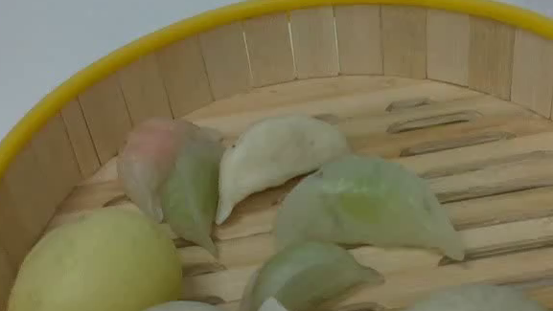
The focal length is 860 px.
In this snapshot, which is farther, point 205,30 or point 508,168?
point 205,30

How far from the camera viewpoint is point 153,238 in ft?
0.83

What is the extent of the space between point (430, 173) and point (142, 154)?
102 mm

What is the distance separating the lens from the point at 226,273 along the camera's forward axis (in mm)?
277

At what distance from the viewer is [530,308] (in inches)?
8.44

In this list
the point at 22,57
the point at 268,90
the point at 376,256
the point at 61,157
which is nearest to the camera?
the point at 376,256

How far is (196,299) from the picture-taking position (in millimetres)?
271

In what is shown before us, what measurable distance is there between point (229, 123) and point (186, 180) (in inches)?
2.08

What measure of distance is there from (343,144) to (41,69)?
19.4cm

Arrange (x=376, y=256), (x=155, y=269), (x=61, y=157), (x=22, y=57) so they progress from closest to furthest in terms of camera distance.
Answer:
1. (x=155, y=269)
2. (x=376, y=256)
3. (x=61, y=157)
4. (x=22, y=57)

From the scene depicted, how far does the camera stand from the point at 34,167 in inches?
11.86

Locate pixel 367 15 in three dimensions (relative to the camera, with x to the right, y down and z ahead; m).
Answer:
(0.035, -0.054, 0.338)

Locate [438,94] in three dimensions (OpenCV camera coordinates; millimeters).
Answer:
(63, -24, 340)

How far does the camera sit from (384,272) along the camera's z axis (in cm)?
26.9

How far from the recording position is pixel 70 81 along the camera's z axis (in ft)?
1.03

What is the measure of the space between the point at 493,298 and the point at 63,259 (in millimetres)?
118

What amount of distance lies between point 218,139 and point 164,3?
0.16 m

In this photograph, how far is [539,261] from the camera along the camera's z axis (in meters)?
0.27

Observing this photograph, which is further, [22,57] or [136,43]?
[22,57]

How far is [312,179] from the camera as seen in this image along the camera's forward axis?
10.82 inches

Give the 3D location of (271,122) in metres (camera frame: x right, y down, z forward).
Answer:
(-0.002, -0.012, 0.299)

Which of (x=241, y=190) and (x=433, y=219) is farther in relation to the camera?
(x=241, y=190)

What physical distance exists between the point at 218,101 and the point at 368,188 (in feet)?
0.34
